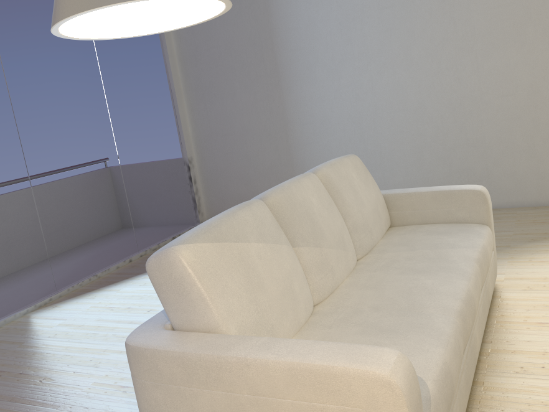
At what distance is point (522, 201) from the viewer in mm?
4696

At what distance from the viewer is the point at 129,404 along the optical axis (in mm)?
2485

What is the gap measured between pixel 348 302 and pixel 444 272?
467 mm

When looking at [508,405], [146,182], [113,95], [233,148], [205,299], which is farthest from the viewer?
[233,148]

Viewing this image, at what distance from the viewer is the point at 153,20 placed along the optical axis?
540 mm

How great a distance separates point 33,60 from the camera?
4221 mm

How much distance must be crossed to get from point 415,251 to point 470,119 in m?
2.40

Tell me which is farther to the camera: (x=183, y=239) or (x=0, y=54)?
(x=0, y=54)

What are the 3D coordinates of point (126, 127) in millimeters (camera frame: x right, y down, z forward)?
(-1385, -734, 5113)

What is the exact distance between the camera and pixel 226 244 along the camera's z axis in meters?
1.86

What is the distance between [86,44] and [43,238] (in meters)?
1.73

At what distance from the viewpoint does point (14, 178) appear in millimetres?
4013

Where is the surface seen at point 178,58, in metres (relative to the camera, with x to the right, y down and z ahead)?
(-1.01, -1.57, 5.81)

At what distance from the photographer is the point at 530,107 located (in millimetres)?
4495

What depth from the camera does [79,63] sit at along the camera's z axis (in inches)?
183

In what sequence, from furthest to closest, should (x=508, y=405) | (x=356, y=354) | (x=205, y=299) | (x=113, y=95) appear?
(x=113, y=95) > (x=508, y=405) > (x=205, y=299) > (x=356, y=354)

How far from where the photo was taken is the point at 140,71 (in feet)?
17.5

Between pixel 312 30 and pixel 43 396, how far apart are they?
12.6 feet

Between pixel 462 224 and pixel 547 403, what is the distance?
125 cm

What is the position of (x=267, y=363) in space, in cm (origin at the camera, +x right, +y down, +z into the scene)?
(-2, 41, 145)

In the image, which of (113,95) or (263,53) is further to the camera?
(263,53)

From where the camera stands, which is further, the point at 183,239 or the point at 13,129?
the point at 13,129

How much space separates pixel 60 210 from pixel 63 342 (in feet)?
4.49
